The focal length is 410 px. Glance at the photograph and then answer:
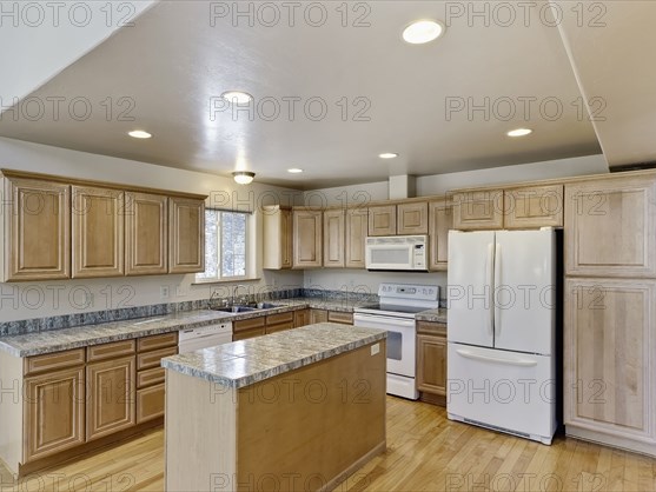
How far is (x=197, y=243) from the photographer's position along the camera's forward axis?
13.6ft

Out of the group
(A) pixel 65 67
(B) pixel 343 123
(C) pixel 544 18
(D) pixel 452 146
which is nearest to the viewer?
(C) pixel 544 18

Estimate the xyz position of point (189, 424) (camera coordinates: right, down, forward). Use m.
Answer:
(-0.75, 0.97, 2.20)

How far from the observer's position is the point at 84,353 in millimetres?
3012

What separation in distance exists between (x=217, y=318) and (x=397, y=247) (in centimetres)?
208

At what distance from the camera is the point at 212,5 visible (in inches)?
56.7

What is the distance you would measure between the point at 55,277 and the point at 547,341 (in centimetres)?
386

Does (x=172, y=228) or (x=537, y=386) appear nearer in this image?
(x=537, y=386)

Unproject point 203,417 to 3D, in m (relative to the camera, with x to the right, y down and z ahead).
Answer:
(-0.65, 0.90, 2.13)

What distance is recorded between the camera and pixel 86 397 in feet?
9.94

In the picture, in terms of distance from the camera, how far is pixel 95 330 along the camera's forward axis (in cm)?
334

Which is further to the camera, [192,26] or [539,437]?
[539,437]

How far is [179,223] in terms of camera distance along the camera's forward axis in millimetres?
3968

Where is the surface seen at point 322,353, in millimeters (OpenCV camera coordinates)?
(-36, 659, 2486)

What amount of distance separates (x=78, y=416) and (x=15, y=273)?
1.13m

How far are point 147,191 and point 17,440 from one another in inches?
83.1

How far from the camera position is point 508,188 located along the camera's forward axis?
11.6 feet

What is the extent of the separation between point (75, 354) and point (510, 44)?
3337mm

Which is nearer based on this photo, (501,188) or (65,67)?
(65,67)

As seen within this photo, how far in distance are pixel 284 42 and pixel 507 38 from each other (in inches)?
36.3

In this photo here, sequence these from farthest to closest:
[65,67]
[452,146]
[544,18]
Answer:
[452,146], [65,67], [544,18]

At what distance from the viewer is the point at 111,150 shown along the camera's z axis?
3.53 m

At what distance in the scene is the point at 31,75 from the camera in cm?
215
